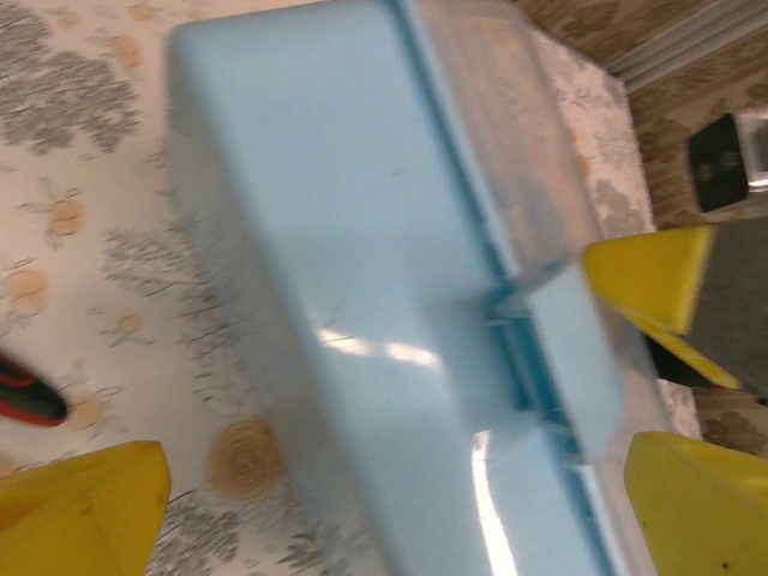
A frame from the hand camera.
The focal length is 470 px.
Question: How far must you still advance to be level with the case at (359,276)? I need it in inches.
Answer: Around 1.9 inches to go.

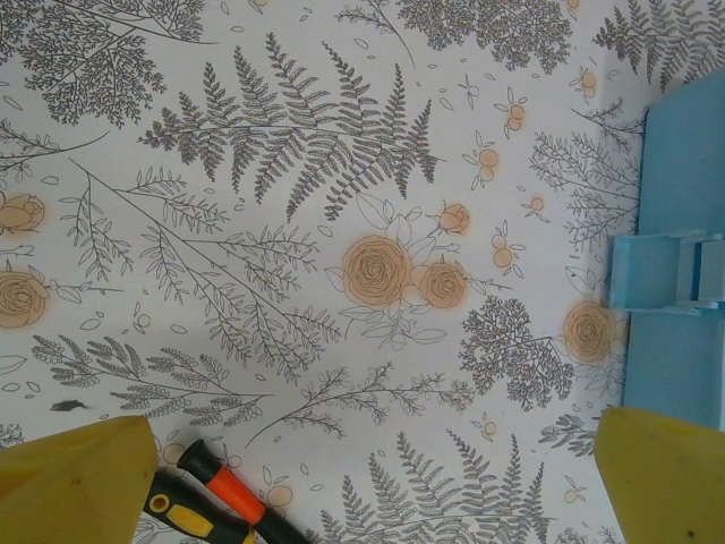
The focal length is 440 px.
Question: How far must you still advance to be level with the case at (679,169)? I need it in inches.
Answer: Around 7.8 inches to go.

